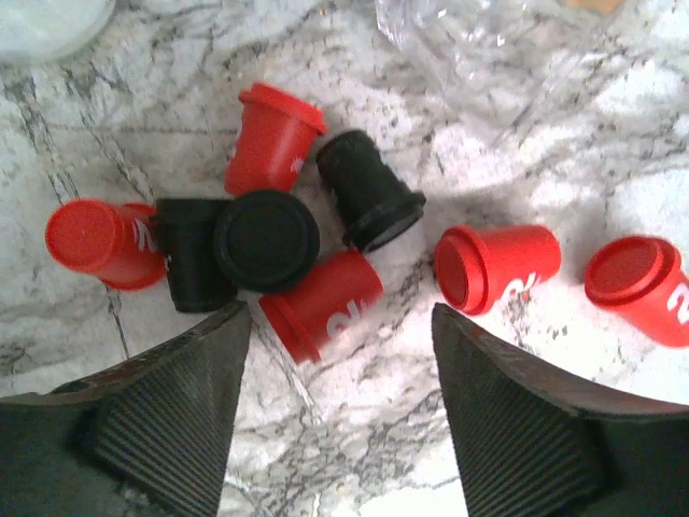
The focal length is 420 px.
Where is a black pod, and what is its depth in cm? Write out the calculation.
Position in the image: (379, 207)
Edge pixels: (320, 149), (399, 235)
Apparent size = sqrt((399 - 320)^2 + (235 - 149)^2) = 117 px
Real size ≈ 4.5 cm
Depth = focal length * real size / apparent size = 420 * 4.5 / 117 = 16.2 cm
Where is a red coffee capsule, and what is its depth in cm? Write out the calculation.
Position in the image: (635, 280)
Edge pixels: (636, 236), (636, 326)
Apparent size = 326 - 236 = 90 px
Real size ≈ 3.7 cm
Depth = focal length * real size / apparent size = 420 * 3.7 / 90 = 17.3 cm
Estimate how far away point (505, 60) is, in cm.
19.1
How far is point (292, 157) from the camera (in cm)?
16.1
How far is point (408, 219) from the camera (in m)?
0.160
